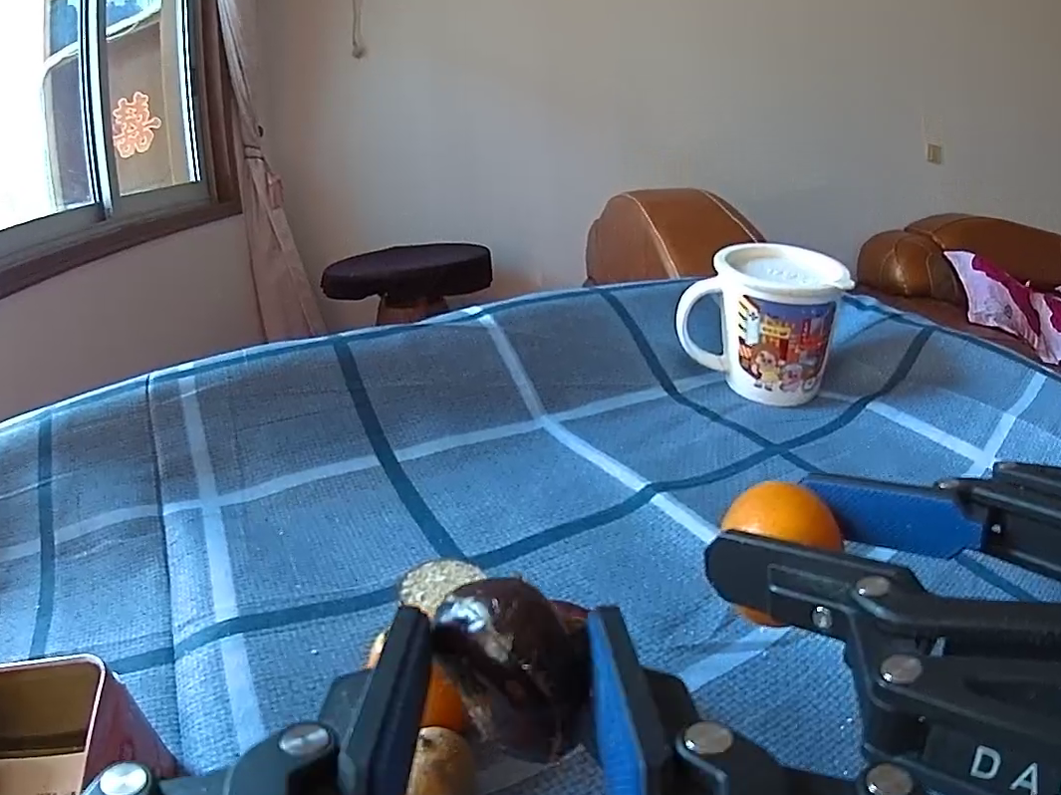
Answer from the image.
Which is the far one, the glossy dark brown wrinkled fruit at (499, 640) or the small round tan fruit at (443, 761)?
small round tan fruit
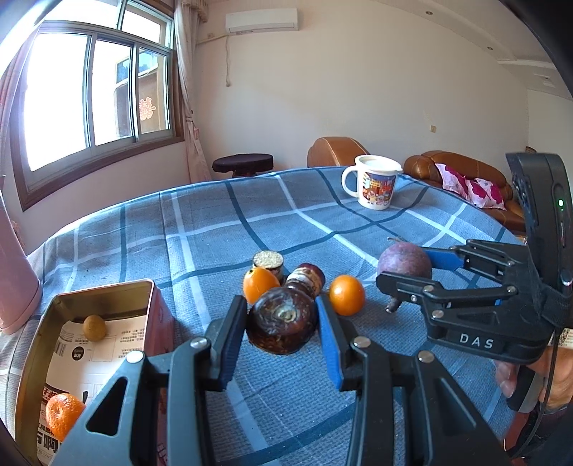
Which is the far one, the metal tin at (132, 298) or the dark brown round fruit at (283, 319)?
metal tin
